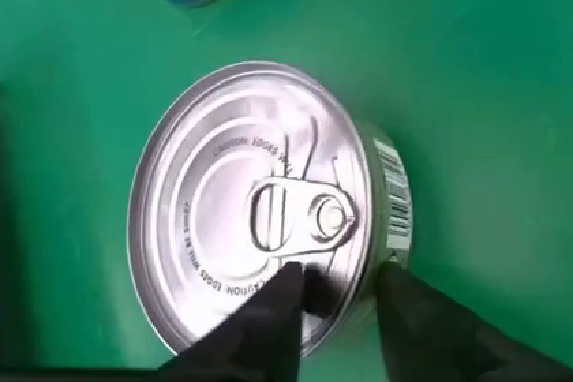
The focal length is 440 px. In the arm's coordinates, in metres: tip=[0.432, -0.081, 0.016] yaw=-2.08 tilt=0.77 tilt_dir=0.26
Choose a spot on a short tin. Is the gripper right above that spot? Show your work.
Short tin: pixel (261, 213)
Where the gripper would land: (344, 280)
Gap right in the picture ≈ -0.019 m
Gap up in the picture ≈ 0.017 m
Picture right, in the arm's axes = (cos(yaw), sin(yaw)) = (cos(-2.08), sin(-2.08)) = (-0.487, -0.873)
Picture up, in the arm's axes = (-sin(yaw), cos(yaw)) = (0.873, -0.487)
Move = gap right × picture right + gap up × picture up = -0.019 × (-0.487, -0.873) + 0.017 × (0.873, -0.487) = (0.024, 0.008) m
Goal = tip + move = (0.432, -0.081) + (0.024, 0.008) = (0.456, -0.073) m
Distance to move = √(0.024² + 0.008²) = 0.025 m
Lined up (within 0.02 m)? 0.025 ≥ 0.02, so no
